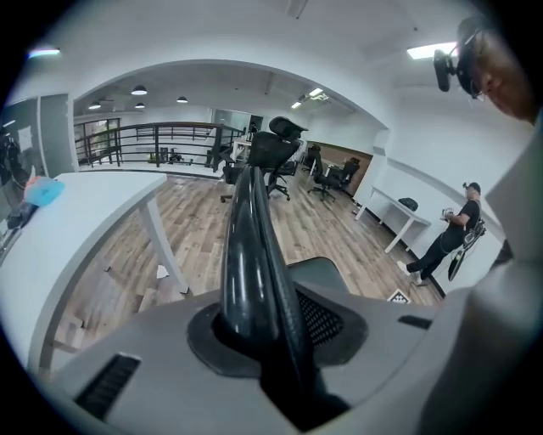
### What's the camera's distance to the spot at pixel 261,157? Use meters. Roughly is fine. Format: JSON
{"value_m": 1.08}

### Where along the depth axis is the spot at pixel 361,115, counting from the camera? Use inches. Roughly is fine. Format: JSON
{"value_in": 117}

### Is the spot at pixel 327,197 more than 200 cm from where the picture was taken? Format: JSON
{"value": true}

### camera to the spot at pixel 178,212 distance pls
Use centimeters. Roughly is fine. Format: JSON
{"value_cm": 134}

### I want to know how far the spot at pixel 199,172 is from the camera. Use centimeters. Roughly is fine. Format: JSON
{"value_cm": 230}

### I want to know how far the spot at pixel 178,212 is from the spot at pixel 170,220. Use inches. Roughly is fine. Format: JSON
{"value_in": 6}

